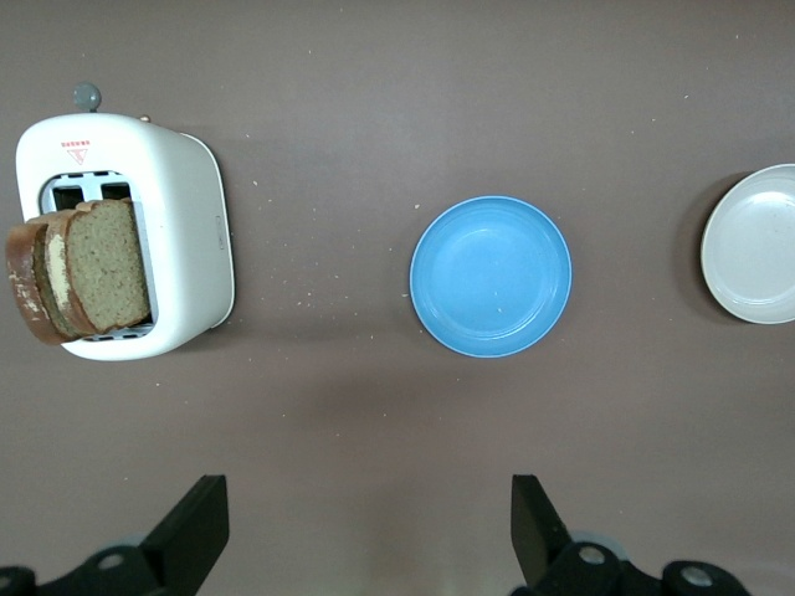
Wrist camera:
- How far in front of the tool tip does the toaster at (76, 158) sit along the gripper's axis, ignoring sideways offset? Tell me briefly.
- 10.3 inches from the fingertips.
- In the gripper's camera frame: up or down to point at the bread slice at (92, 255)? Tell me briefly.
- Shift up.
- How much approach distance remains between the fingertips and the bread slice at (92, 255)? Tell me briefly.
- Roughly 9.0 inches ahead of the tips.
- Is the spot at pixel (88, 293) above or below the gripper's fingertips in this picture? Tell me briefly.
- The spot at pixel (88, 293) appears above the gripper's fingertips in the picture.
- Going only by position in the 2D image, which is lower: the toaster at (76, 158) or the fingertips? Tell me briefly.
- The fingertips are lower in the 2D image.
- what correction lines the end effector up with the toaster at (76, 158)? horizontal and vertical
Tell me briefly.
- Go 10.7 inches to the left and 6.5 inches up.
